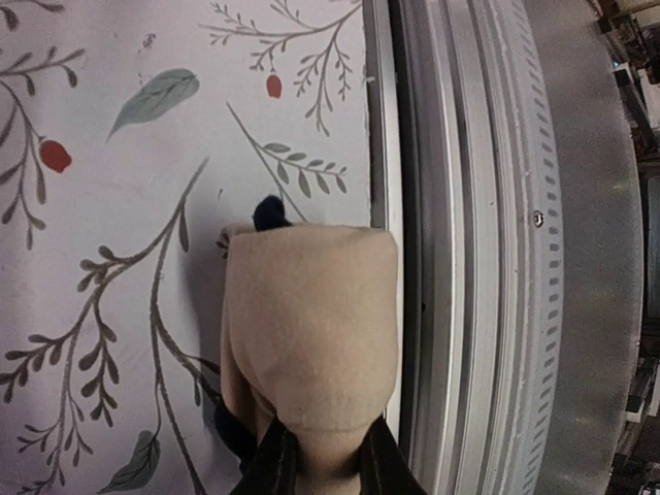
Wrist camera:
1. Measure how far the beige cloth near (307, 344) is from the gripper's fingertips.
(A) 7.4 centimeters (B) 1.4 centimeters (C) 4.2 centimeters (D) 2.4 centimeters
C
